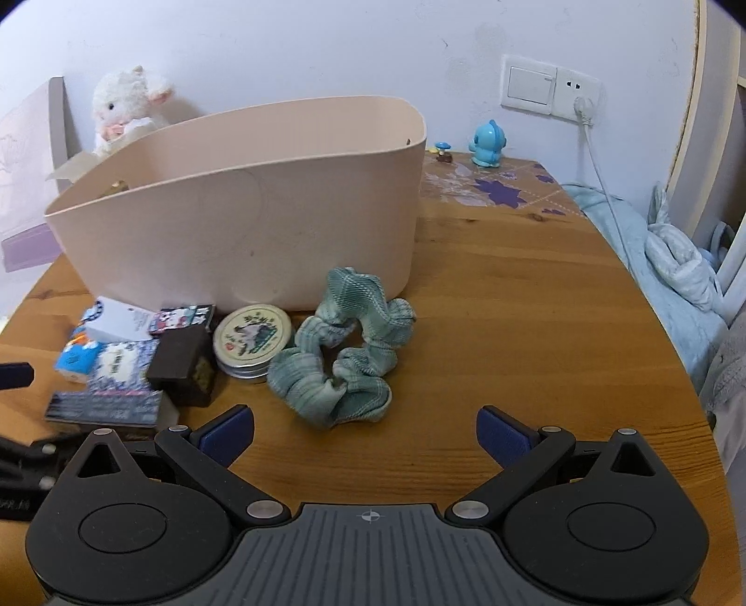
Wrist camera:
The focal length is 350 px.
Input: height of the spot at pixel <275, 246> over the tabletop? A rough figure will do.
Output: ~6 cm.
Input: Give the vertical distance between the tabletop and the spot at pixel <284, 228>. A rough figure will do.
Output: ~7 cm.
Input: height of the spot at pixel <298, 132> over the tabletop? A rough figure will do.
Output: ~8 cm.
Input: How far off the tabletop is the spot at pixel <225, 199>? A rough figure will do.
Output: ~10 cm.
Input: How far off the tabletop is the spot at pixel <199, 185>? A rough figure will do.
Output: ~11 cm.
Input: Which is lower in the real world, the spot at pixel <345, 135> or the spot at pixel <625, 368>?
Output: The spot at pixel <625, 368>.
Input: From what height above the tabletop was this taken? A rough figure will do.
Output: ~17 cm.
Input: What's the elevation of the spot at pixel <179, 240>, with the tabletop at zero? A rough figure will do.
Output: ~8 cm.
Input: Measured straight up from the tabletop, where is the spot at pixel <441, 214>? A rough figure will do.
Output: ~0 cm.
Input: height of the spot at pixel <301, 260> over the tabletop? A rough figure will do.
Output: ~5 cm.
